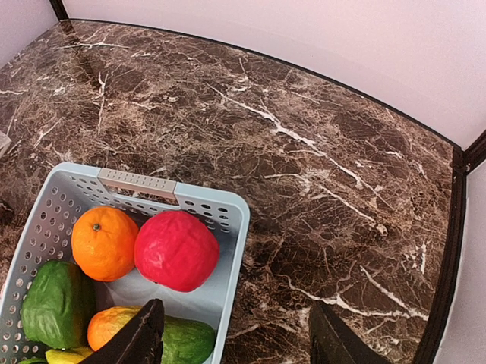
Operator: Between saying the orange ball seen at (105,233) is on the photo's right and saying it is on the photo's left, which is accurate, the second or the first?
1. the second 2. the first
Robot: 1. the second
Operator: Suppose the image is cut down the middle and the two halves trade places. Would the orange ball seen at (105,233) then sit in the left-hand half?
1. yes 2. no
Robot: 2. no
